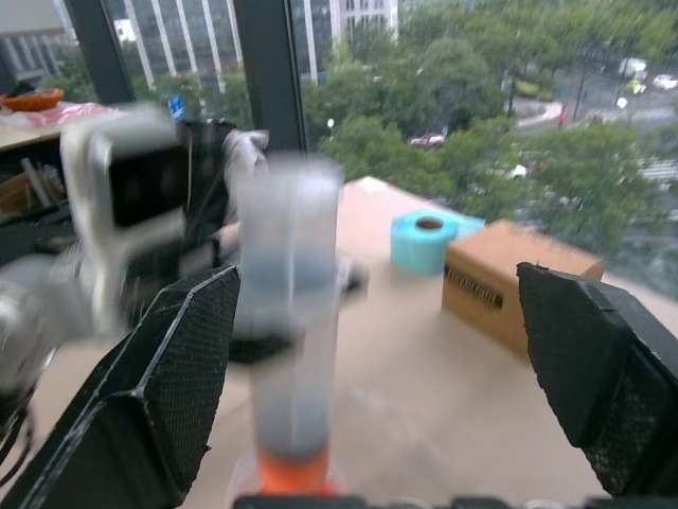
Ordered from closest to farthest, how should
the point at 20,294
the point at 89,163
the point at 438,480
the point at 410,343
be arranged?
the point at 89,163 → the point at 20,294 → the point at 438,480 → the point at 410,343

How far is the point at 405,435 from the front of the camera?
0.36 m

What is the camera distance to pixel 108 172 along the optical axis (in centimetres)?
16.6

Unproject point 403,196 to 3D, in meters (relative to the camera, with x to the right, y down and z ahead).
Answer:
(0.123, -0.102, 0.735)

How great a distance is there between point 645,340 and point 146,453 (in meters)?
0.08

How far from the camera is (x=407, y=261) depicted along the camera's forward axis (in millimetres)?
553

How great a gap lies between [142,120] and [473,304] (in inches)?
14.35

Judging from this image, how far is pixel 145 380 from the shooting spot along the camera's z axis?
0.06 m

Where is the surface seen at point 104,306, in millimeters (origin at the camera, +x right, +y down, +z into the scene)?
(-104, 24, 190)

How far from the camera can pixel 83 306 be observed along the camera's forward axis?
0.23 m

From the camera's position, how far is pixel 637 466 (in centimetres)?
6.4

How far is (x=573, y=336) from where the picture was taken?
3.11 inches

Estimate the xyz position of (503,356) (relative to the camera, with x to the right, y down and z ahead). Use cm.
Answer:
(17.2, 10.2, 41.9)

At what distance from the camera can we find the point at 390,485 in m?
0.33

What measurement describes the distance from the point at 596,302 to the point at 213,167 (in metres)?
0.18

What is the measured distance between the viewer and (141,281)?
19.1 centimetres

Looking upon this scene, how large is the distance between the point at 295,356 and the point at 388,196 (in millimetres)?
592

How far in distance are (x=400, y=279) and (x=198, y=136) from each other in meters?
0.38

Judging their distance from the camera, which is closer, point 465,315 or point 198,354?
point 198,354

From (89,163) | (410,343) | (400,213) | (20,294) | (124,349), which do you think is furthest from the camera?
(400,213)

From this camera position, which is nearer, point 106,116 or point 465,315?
point 106,116

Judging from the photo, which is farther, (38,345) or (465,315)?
(465,315)
